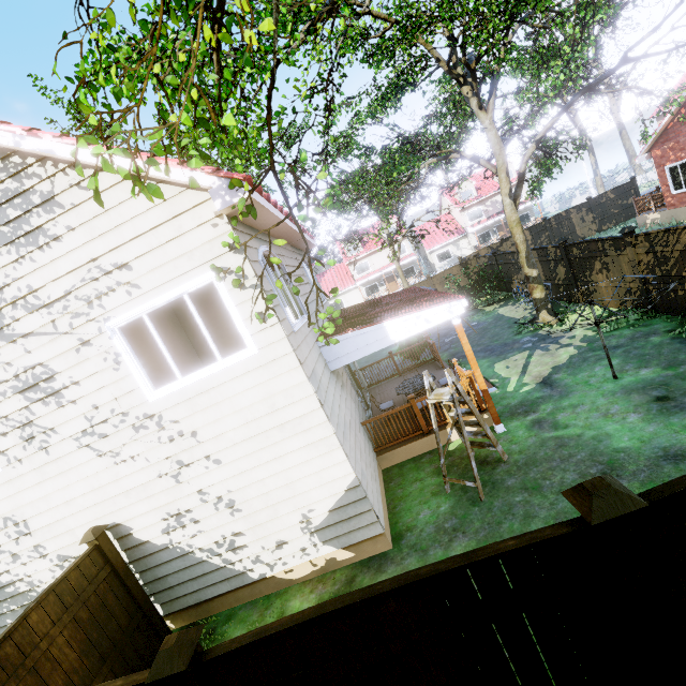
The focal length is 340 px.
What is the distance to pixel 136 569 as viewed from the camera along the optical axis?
20.3ft

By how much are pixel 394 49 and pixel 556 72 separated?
634 cm

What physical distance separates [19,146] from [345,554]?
7.86 m

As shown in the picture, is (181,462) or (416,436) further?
(416,436)

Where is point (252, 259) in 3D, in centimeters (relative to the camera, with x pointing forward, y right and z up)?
(521, -137, 126)

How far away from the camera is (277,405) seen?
550cm

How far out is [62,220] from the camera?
5035mm

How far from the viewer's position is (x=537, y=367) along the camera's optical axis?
383 inches

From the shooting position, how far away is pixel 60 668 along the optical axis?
15.1ft

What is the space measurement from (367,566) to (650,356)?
7772mm

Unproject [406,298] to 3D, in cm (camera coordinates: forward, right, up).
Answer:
(983, 183, 127)

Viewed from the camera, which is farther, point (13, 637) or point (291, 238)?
point (291, 238)

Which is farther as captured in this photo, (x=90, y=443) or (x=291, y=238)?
(x=291, y=238)

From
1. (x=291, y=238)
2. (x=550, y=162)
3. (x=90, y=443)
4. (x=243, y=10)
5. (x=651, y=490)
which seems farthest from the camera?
(x=550, y=162)

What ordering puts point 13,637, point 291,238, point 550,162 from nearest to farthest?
point 13,637
point 291,238
point 550,162

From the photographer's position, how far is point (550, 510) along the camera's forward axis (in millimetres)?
5305

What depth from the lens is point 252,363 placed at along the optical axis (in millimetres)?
5379

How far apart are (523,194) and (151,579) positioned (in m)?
48.6

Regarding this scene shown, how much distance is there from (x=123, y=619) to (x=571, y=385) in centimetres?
1004

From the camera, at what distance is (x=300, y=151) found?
28.1 ft

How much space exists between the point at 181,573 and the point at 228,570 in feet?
2.87

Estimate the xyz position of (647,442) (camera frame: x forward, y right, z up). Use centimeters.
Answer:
(570, 506, -165)

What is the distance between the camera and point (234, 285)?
494 centimetres
